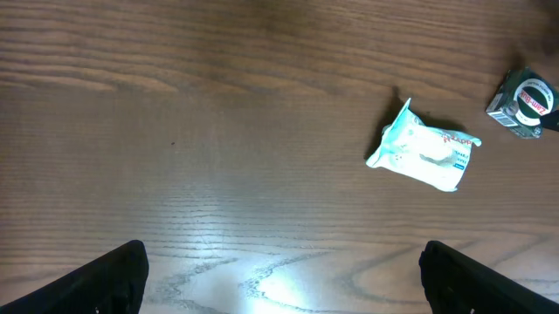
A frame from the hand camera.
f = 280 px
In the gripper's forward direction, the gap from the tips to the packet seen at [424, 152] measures 20.8cm.
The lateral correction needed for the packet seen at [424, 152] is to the right.
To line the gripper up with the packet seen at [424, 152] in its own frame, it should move 15.5cm to the right and 5.8cm down.
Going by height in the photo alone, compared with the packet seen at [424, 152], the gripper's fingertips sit lower.
